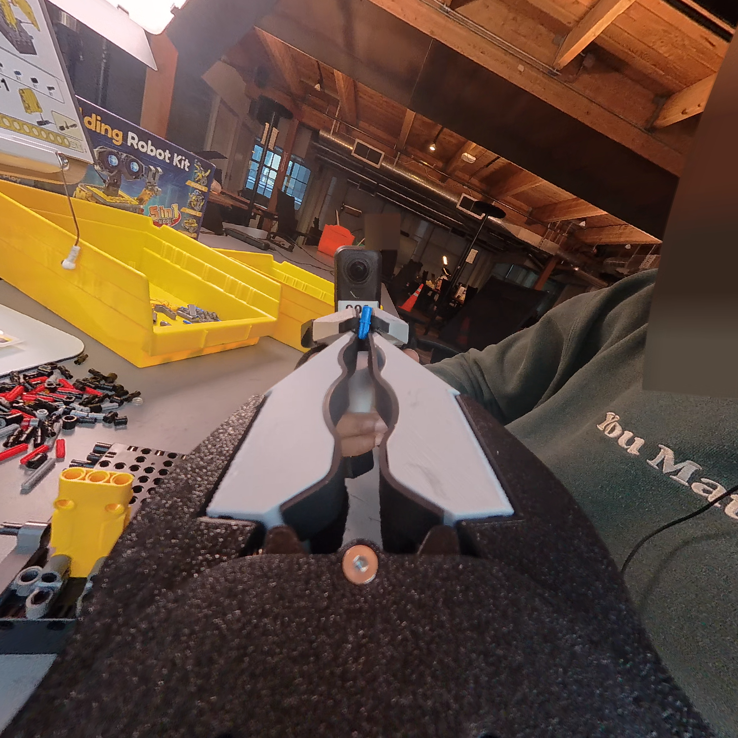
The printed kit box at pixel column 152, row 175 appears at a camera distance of 0.50 m.
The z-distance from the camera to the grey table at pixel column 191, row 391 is 0.33 m.
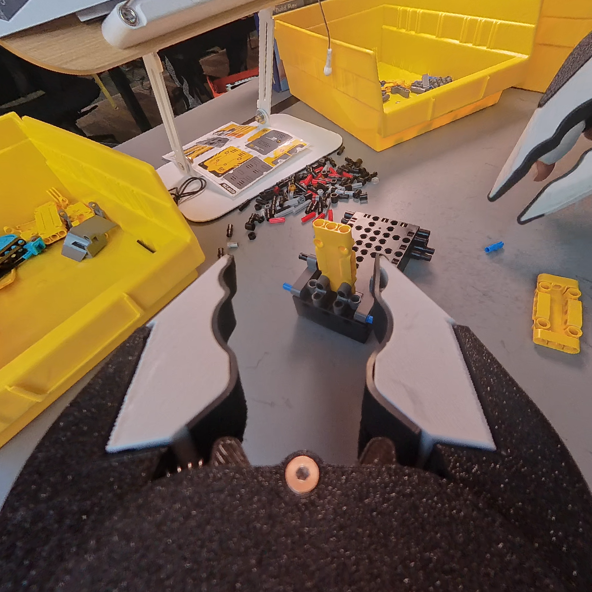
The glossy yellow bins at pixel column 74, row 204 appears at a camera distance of 0.38 m.
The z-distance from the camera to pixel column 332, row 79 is 0.35 m.
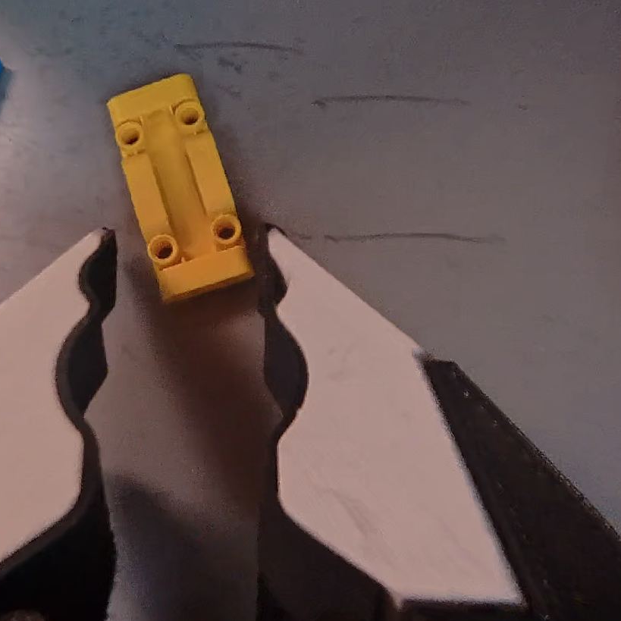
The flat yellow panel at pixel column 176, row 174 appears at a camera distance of 0.15 m.
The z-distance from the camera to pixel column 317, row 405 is 0.09 m.
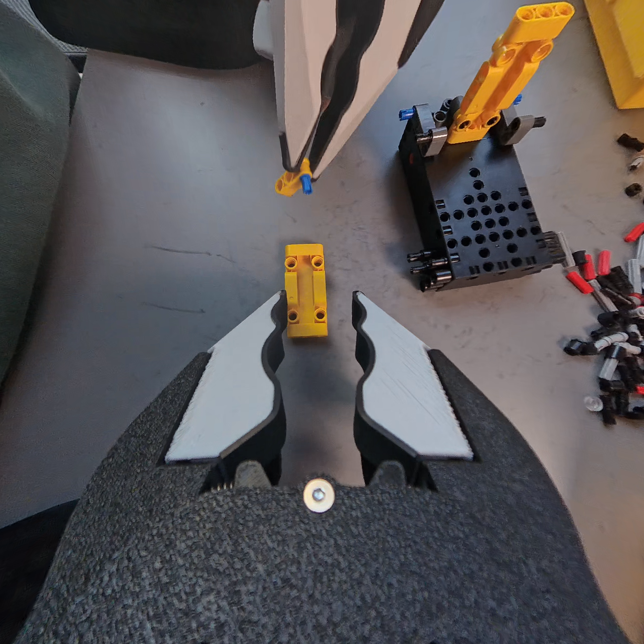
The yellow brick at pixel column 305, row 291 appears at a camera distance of 0.16 m.
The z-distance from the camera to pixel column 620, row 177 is 0.18 m.
